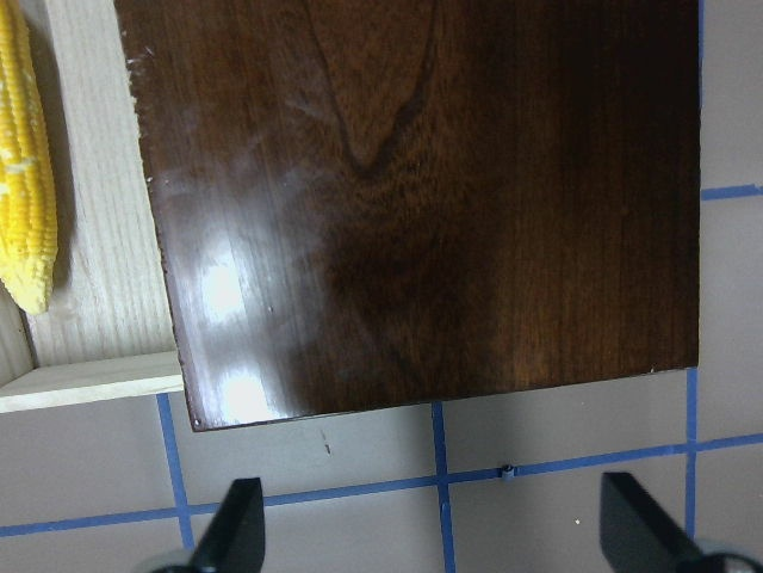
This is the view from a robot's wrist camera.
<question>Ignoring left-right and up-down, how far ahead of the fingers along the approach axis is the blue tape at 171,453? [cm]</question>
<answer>It's 32.4cm.</answer>
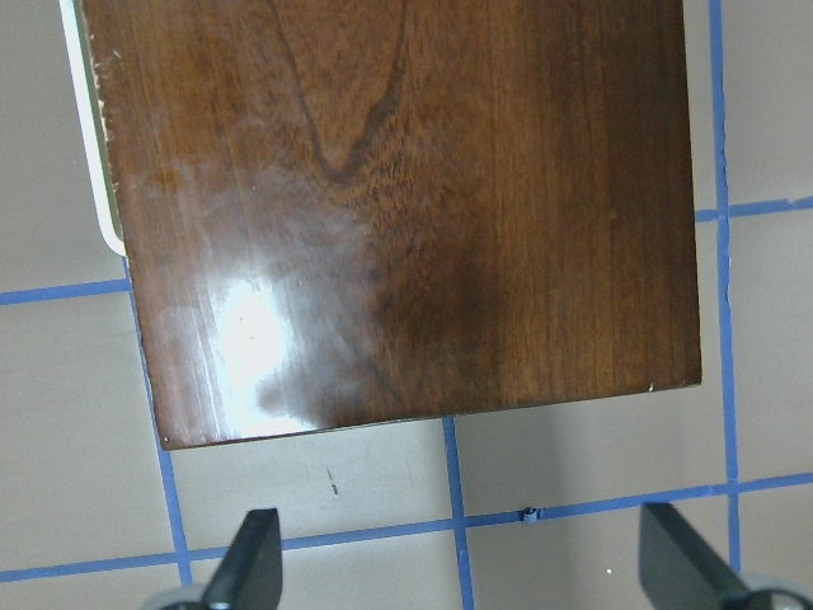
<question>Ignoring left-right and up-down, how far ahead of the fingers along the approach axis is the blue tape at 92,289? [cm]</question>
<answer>It's 32.0cm.</answer>
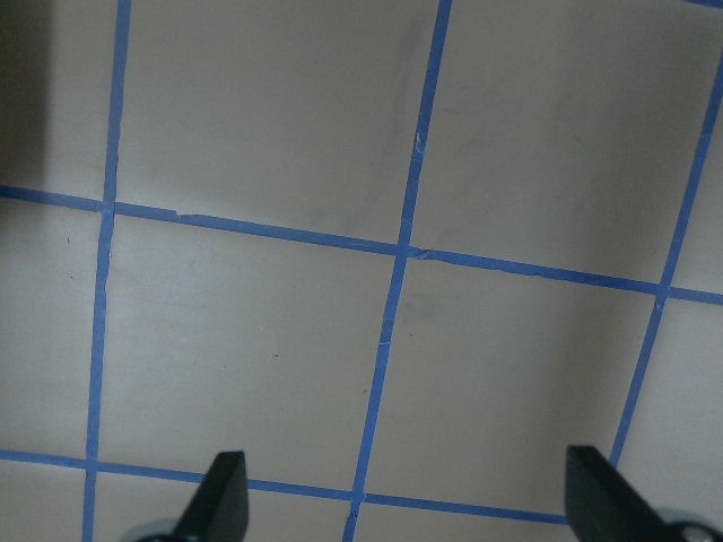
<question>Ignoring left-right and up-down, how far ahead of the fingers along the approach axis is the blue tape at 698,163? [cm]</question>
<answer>It's 30.9cm.</answer>
